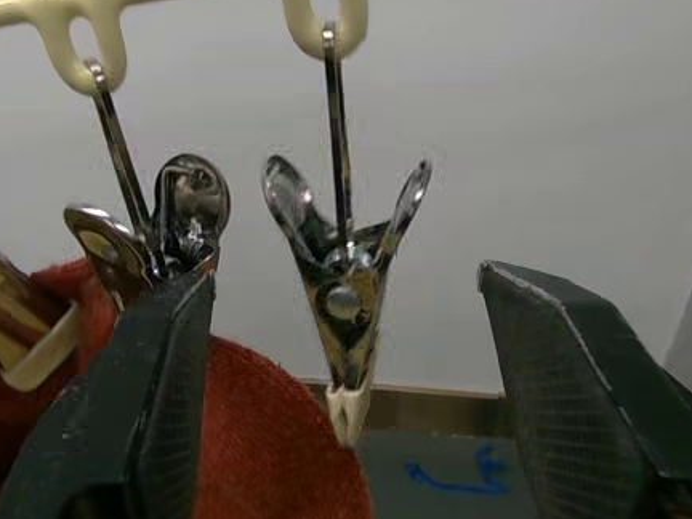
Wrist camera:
- From where this photo was taken, how far away is pixel (183, 281)?
- approx. 0.093 m
- Does pixel (489, 276) appear deeper in the image than pixel (683, 325)?
- no
- how far away is pixel (580, 402) from the camera in this shot
- approx. 0.076 m
- Relative to the camera, is pixel (654, 444) nearer than pixel (106, 26)?
- yes
